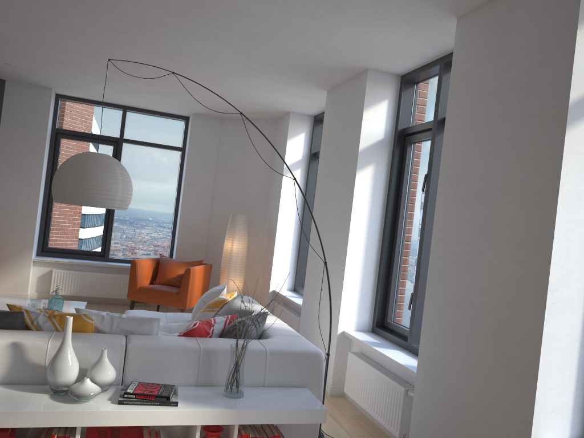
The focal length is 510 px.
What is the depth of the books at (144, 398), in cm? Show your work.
Endpoints: (120, 393), (178, 395)
True size: about 31.2 cm
Size in the image = sqrt((178 - 120)^2 + (395 - 393)^2) = 58 px
Distance = focal length * true size / size in the image = 510 * 31.2 / 58 = 274.3 cm
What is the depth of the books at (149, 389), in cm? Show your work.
Endpoints: (125, 390), (173, 394)
True size: about 26.0 cm
Size in the image = sqrt((173 - 125)^2 + (394 - 390)^2) = 48 px
Distance = focal length * true size / size in the image = 510 * 26.0 / 48 = 276.2 cm
